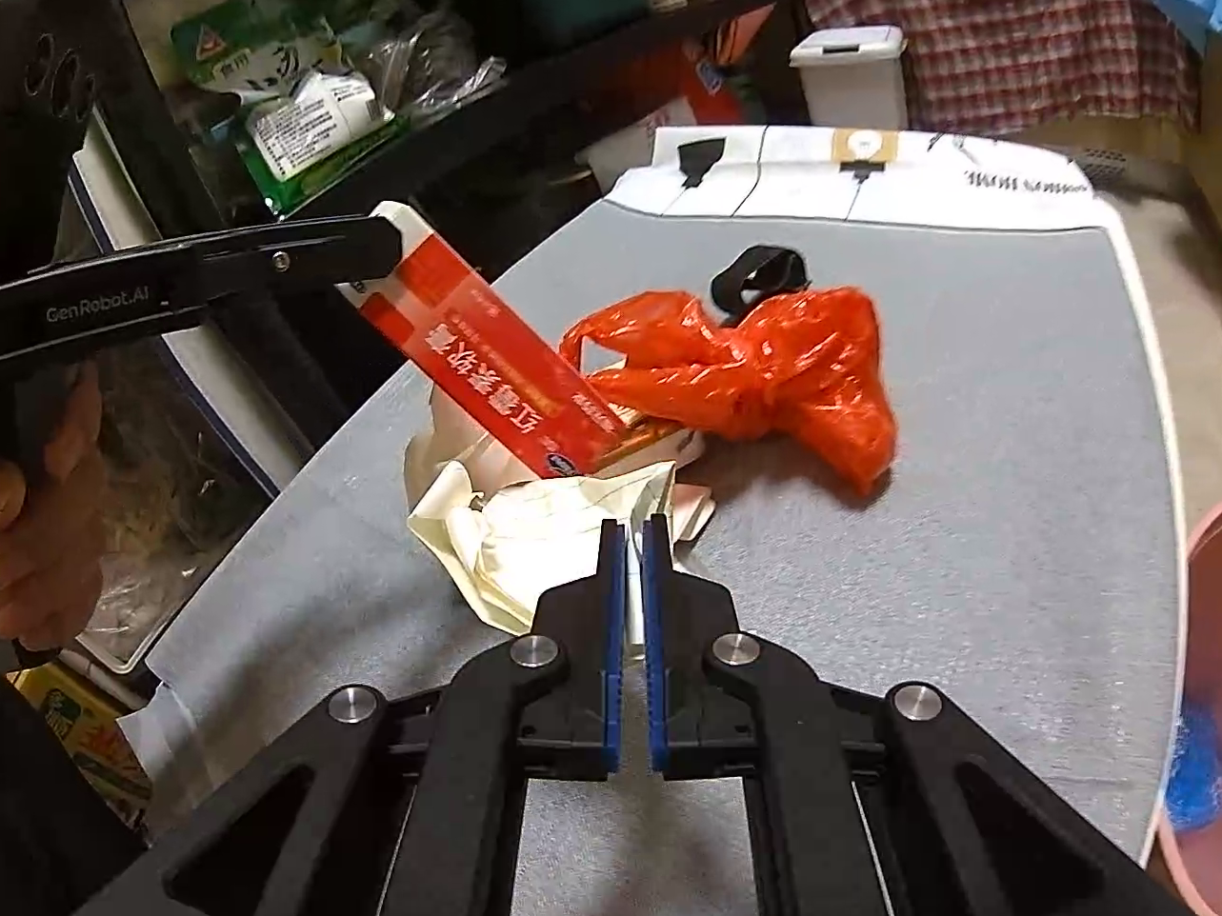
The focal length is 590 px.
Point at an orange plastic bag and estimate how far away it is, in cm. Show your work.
Position in the image: (798, 367)
Opposite edges: (619, 302), (887, 402)
Apparent span = √((887 − 619)² + (402 − 302)²) = 286 px
Real span ≈ 11.7 cm
Distance = focal length × real span / apparent span = 590 × 11.7 / 286 = 24.1 cm
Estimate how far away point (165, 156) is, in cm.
23.9
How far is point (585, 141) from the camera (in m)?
0.66
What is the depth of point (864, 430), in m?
0.22
